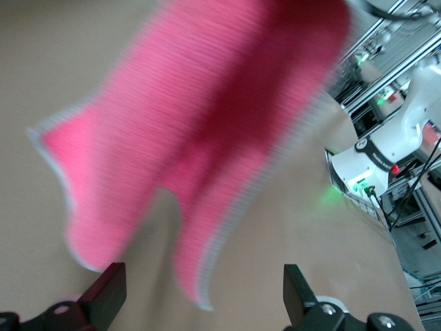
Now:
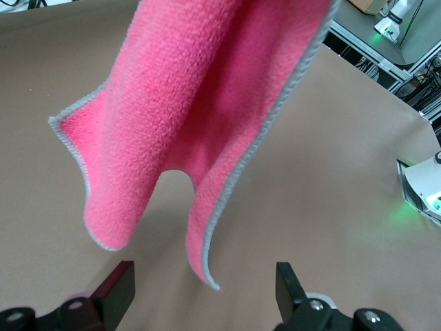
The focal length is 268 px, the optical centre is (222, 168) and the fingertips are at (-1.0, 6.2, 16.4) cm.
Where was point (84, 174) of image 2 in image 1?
[66, 189]
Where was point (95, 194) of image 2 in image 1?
[80, 210]
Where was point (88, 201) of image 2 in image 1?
[70, 217]
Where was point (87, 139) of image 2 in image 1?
[71, 153]
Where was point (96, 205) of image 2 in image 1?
[81, 221]
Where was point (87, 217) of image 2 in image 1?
[67, 234]
